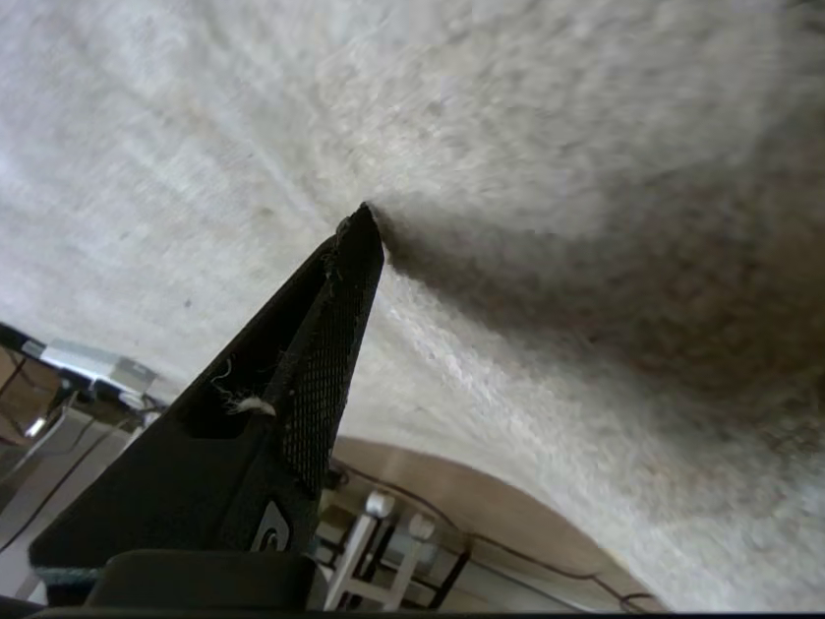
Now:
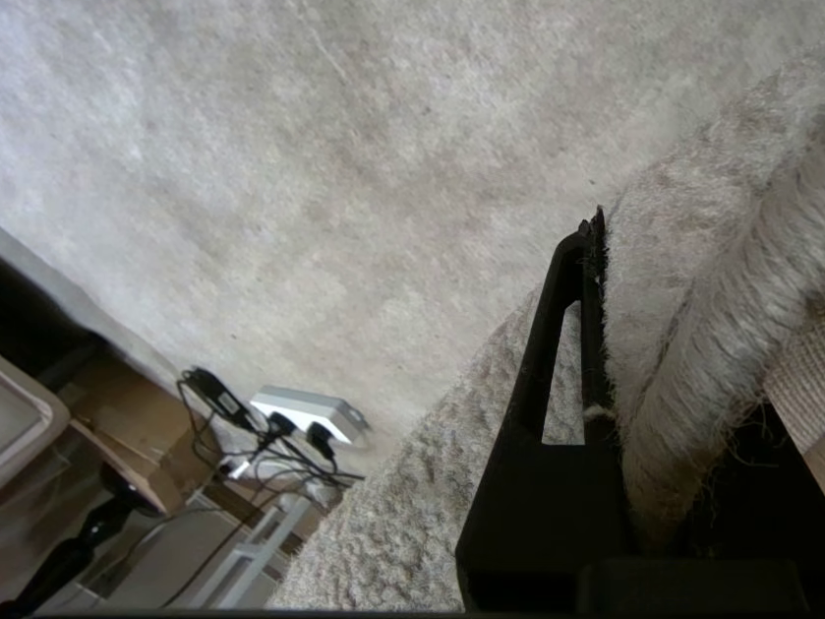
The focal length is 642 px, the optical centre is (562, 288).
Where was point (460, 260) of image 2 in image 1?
[96, 275]
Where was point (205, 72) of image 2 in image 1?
out of view
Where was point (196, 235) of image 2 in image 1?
out of view
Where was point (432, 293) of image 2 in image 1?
[102, 295]
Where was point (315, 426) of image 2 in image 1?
[100, 383]
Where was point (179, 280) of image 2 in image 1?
out of view
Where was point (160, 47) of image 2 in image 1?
out of view
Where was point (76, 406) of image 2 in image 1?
out of view
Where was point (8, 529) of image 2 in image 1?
out of view
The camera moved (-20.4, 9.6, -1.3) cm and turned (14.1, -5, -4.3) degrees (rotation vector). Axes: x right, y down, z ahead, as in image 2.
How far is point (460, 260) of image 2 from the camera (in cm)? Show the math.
In image 1: (96, 275)
Lens distortion: small
Without the rotation = (96, 275) rotated by (-14.1, 5, 4.3) degrees = (166, 400)
Disparity in x = 166 - 460 = -294 px
Pixels from centre = 166 - 562 = -396 px
Depth = (focal length · move right - pixels from centre · move ahead) / disparity = (642 · (-20.4) - (-396) · (-1.3)) / (-294) = (-13096.8 - 514.8) / (-294) = -13611.6 / (-294) = 46.3 cm
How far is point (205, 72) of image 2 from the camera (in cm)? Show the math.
In image 1: out of view, so can't triangulate
Estimated depth ≈ 43.8 cm
